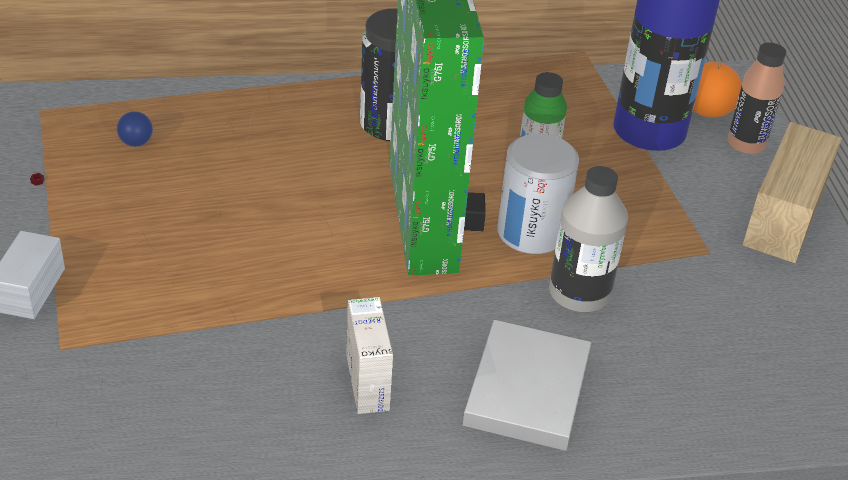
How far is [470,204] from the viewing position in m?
1.382

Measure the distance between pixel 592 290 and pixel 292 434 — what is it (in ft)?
1.095

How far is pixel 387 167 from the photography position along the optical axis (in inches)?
57.61

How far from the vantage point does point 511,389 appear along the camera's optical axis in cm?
120.2

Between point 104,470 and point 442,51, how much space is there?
473 mm

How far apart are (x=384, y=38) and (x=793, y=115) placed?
1.530m

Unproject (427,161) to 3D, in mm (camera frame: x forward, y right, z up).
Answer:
(1234, 3, 75)

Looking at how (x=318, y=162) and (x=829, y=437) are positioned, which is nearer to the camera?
(x=829, y=437)

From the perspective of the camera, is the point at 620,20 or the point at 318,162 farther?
the point at 620,20

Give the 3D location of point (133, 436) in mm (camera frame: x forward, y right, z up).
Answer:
(1162, -260, -176)

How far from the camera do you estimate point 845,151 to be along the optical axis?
8.598ft

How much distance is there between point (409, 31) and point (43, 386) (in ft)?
1.567

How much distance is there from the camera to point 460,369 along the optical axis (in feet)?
4.084

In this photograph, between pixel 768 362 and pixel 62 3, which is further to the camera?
pixel 62 3

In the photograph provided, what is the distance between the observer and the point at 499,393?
119.8cm

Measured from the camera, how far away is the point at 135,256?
1.332 meters

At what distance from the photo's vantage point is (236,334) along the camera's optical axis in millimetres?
1262
